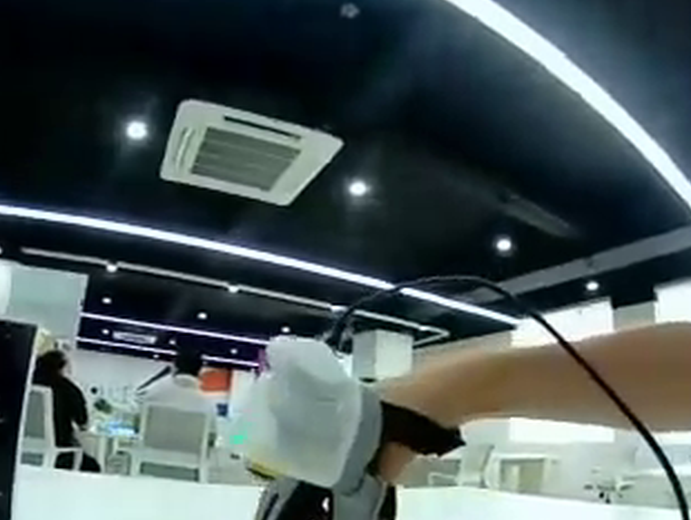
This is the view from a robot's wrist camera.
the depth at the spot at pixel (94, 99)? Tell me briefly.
Roughly 2.34 metres from the viewpoint.
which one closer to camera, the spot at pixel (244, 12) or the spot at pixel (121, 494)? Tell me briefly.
The spot at pixel (121, 494) is the nearer one.
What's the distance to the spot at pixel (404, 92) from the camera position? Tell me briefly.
2.42 metres from the camera.
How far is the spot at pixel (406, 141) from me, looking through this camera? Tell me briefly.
Somewhere near 2.78 metres.
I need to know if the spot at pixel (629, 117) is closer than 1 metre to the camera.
No
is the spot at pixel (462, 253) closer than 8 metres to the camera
Yes
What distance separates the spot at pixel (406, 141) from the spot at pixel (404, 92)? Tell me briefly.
approx 0.40 metres
